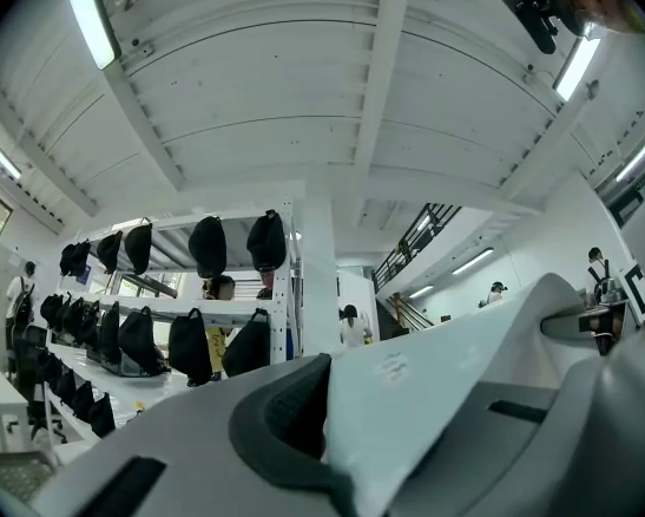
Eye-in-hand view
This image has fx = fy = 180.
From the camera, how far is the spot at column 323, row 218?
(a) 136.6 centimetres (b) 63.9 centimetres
a

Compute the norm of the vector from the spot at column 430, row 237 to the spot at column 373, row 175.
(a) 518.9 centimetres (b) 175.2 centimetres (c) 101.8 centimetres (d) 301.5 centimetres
d

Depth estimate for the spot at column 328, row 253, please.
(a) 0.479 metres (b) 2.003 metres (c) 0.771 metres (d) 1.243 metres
d

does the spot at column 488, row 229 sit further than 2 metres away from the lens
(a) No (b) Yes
b

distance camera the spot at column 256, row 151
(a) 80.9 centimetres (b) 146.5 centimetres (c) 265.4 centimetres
b

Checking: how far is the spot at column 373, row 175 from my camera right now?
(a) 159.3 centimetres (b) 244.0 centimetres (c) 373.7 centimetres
a

